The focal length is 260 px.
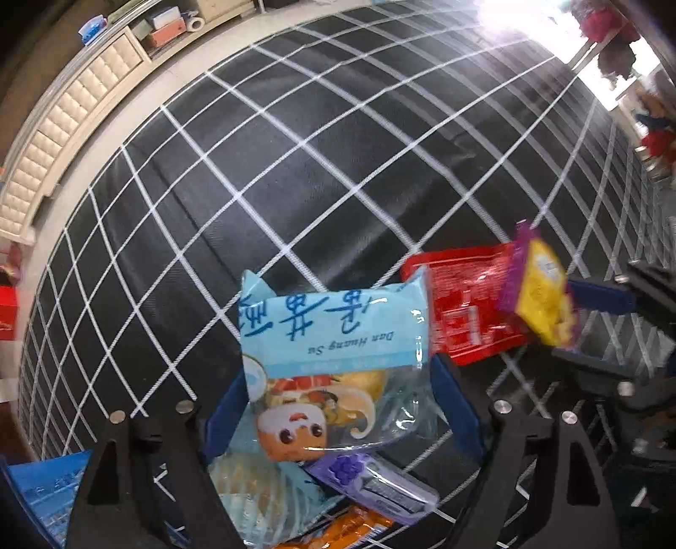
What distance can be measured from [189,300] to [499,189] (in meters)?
0.200

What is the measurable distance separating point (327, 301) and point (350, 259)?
4.6cm

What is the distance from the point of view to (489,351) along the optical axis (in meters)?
0.122

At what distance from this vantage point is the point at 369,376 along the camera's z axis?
8.8 cm

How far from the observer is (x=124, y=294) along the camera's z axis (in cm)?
12.7

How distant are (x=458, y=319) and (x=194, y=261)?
0.147 meters

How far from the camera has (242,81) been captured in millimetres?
145

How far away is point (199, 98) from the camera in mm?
144

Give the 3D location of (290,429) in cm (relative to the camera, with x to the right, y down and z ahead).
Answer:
(-1.9, 5.2, 8.1)

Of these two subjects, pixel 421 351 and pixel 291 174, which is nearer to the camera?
pixel 421 351

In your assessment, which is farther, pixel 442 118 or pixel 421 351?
pixel 442 118

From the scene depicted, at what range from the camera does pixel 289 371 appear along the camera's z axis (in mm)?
85

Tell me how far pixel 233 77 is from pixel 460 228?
0.679 feet

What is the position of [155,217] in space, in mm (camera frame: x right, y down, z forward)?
(-122, -43, 133)

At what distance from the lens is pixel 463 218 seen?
0.439 feet

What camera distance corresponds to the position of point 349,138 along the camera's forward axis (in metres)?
0.139

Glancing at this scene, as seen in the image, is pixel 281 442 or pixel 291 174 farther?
pixel 291 174

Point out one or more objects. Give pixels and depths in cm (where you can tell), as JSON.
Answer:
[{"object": "orange packets", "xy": [355, 526]}, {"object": "blue basket", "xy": [47, 494]}, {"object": "purple gum pack", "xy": [376, 486], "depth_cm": 9.9}, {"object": "black grid mat", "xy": [338, 169], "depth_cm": 13.6}, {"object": "striped bun bag", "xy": [271, 498]}, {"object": "light blue snack bag", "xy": [334, 363], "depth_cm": 8.6}]
